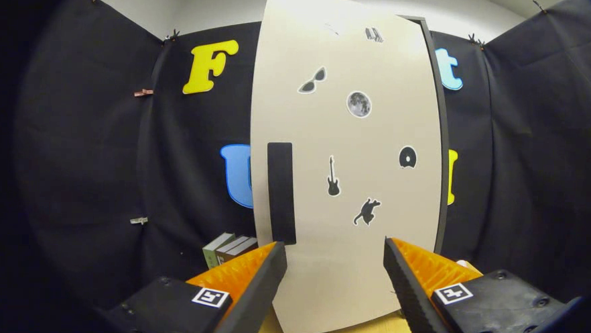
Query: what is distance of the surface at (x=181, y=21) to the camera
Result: 107.8 cm
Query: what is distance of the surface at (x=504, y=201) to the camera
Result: 74.5 cm
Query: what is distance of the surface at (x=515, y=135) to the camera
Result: 66.8 cm
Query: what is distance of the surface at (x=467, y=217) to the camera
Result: 86.7 cm
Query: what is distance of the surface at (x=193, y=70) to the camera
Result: 95.6 cm
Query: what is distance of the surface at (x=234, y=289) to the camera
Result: 9.4 cm
